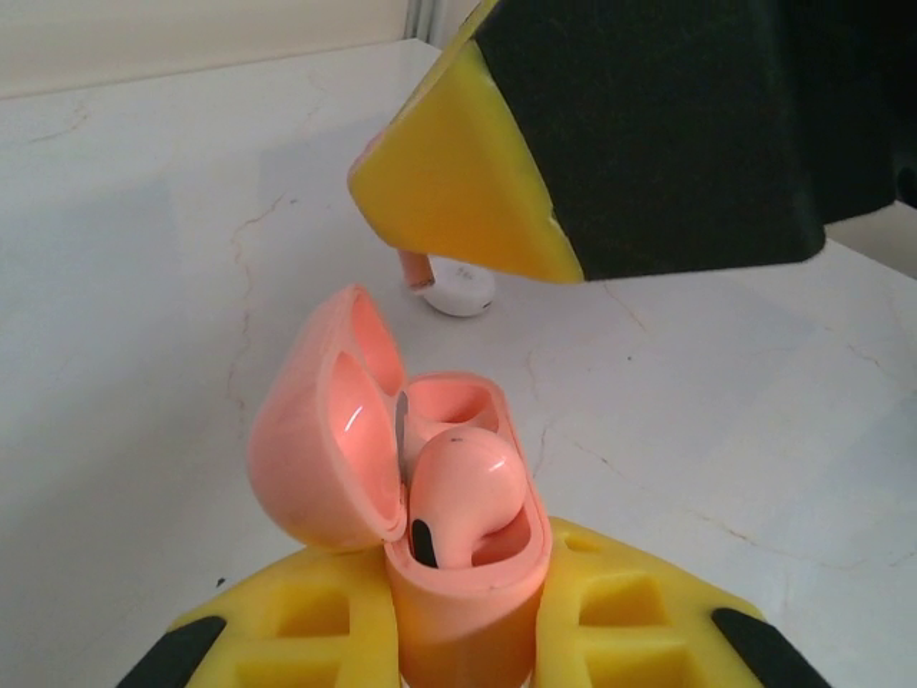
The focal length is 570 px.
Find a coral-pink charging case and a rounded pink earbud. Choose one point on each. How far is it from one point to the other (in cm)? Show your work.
Coral-pink charging case: at (323, 452), depth ≈ 5.8 cm
Rounded pink earbud: at (469, 486), depth ≈ 6.8 cm
Gap across the image ≈ 1.6 cm
Depth gap = 6.8 - 5.8 = 1.0 cm
Total distance = √(gap across the image² + depth gap²) = √(1.6² + 1.0²) = 1.9 cm
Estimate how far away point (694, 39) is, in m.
0.062
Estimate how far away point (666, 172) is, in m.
0.070
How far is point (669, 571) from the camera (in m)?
0.068
